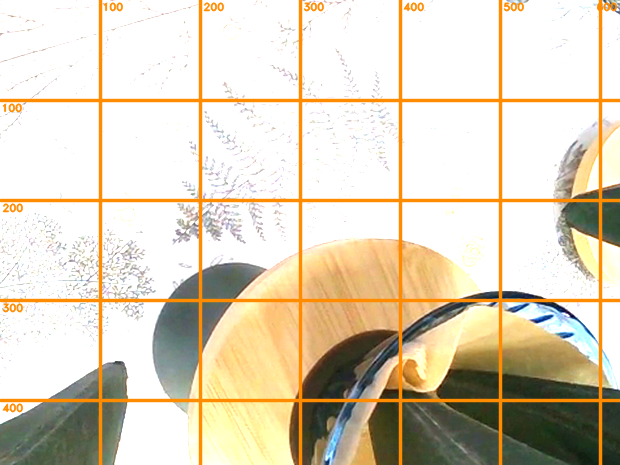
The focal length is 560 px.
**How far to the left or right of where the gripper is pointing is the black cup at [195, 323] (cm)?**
left: 2.8

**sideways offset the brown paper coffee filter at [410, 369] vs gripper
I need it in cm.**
right: 3.6

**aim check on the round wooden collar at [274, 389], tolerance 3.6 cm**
Yes

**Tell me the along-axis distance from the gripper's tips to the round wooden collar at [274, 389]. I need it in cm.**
0.7

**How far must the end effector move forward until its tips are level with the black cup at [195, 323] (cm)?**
9.1

